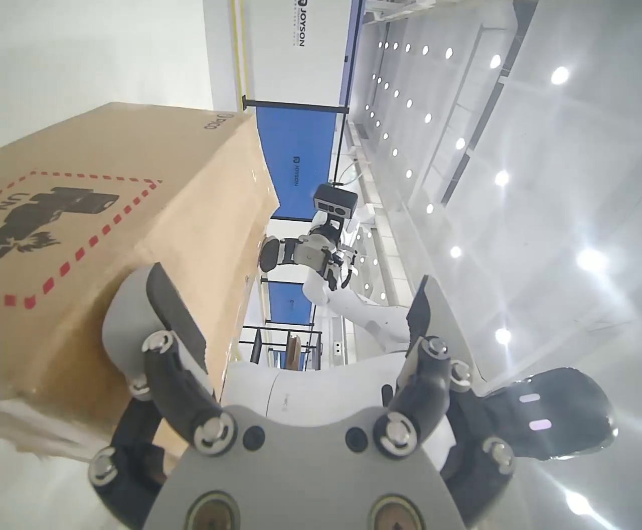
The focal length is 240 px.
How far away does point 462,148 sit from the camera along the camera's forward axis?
474.9 cm

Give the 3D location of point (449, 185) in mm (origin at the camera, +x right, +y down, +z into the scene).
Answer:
(3131, -1825, 5156)

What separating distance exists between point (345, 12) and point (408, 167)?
5.016 meters

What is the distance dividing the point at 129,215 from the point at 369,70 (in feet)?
25.525

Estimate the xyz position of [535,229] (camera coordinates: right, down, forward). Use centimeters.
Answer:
(368.9, -64.8, 367.4)

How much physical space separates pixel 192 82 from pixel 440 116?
252.21 inches

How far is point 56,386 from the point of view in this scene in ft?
0.223

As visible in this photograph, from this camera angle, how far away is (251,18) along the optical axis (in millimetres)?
2010

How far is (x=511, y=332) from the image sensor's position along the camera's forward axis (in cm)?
407.0

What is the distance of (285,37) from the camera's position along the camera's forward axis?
209.3cm

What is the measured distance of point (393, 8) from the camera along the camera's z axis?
172.65 inches

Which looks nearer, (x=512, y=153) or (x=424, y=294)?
(x=424, y=294)

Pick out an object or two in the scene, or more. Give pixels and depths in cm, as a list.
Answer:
- box (126,216): 11.0 cm

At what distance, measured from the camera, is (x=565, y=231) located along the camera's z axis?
3299 mm

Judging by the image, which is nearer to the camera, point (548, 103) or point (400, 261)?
point (548, 103)

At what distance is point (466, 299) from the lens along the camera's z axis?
487.9 cm

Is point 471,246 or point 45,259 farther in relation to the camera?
point 471,246

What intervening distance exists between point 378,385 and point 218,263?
0.475 metres
